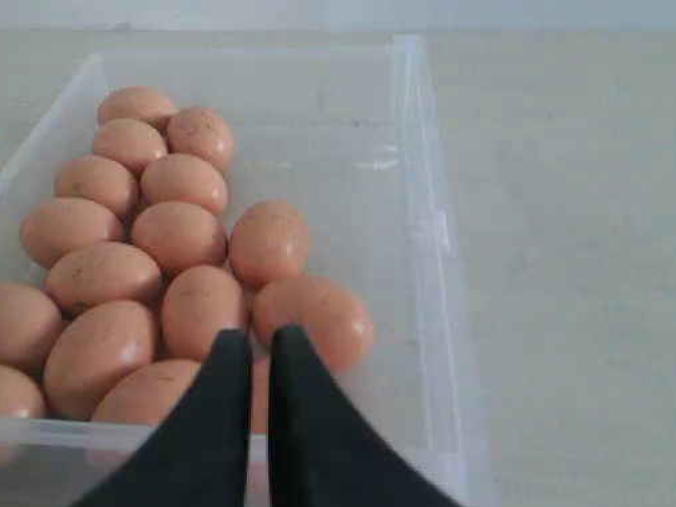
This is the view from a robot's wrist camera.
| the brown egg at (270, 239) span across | 1.6 inches |
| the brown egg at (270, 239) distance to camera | 13.4 inches |
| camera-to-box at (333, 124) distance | 20.4 inches |
